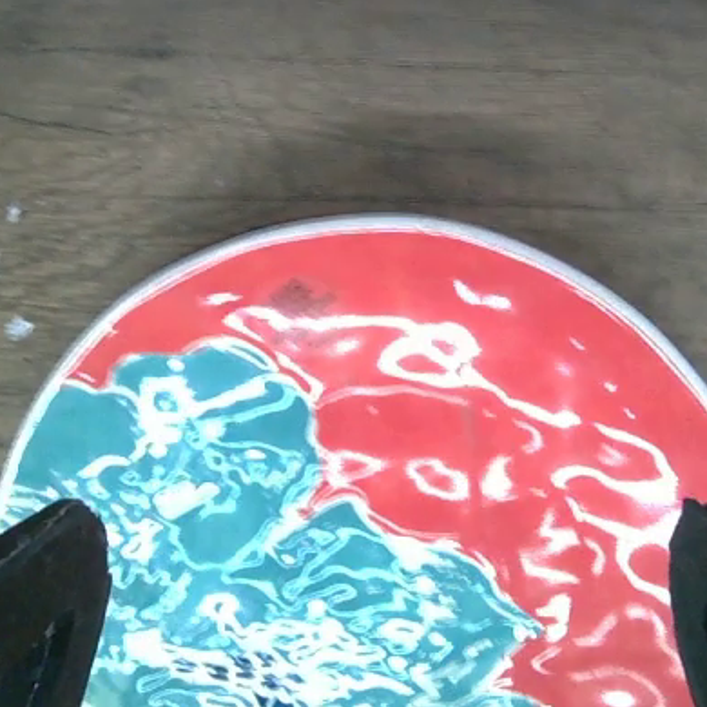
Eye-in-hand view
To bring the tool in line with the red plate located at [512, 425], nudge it right.
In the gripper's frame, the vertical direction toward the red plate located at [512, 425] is down.
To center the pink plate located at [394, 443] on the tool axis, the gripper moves 0.2 centimetres right and 5.1 centimetres down.
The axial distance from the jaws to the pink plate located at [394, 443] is 8.9 centimetres.
